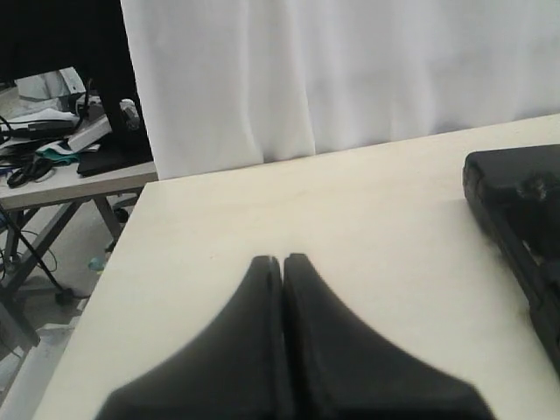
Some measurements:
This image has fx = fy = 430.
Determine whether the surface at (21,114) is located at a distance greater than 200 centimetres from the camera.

Nope.

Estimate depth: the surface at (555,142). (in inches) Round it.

About 24 inches.

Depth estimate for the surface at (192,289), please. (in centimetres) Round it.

About 45 centimetres.

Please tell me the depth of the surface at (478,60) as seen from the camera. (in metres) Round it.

About 0.66 metres.

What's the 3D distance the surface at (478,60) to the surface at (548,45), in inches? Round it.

About 4 inches.

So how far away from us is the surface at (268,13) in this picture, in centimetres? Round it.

About 60 centimetres.

